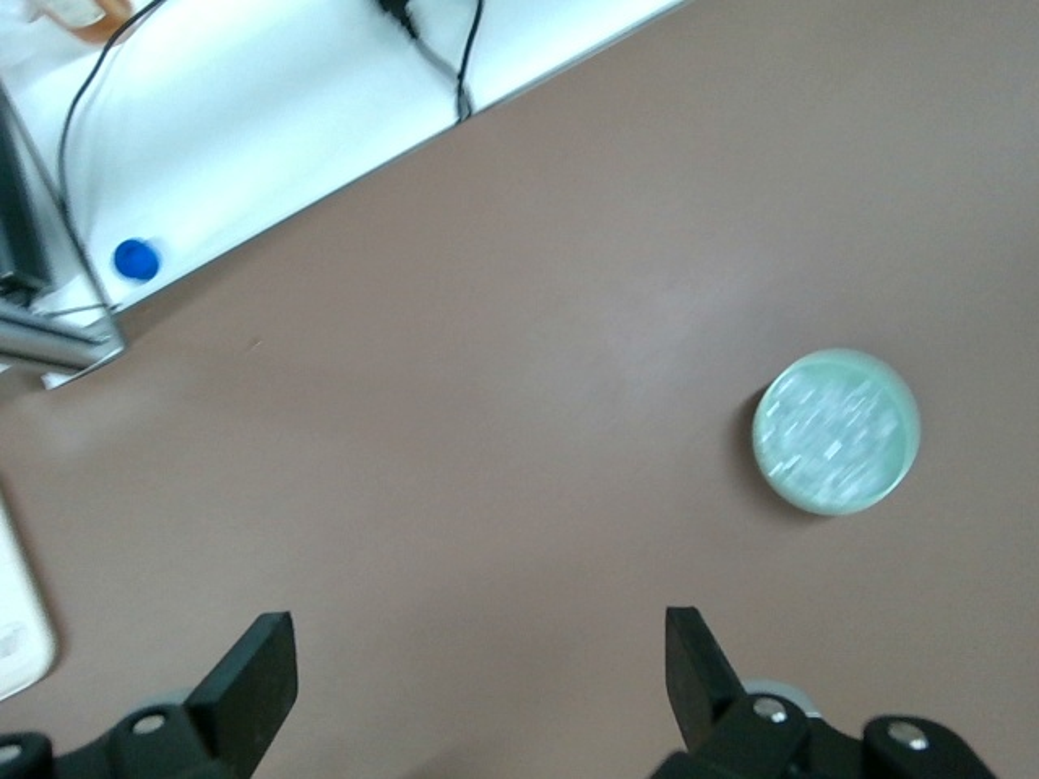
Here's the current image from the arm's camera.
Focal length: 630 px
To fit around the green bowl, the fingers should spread 144 mm.
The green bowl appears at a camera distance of 556 mm.
